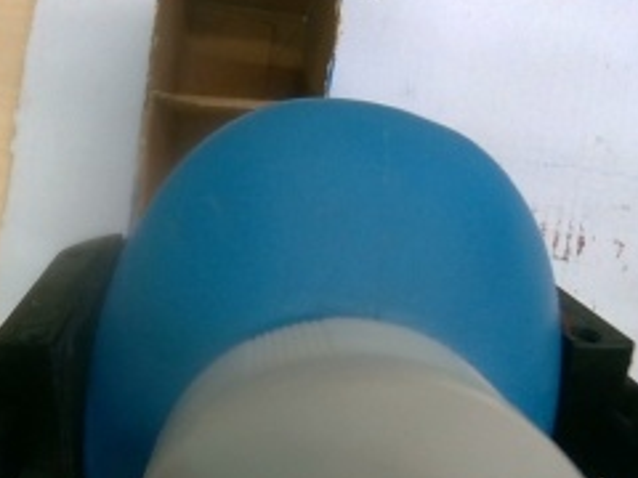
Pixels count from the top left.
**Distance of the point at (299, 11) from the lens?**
45.8 centimetres

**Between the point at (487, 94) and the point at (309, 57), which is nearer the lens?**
the point at (309, 57)

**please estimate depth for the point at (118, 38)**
46.0 centimetres

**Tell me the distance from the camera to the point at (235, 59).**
46.2 centimetres

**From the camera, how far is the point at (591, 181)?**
52.3 centimetres

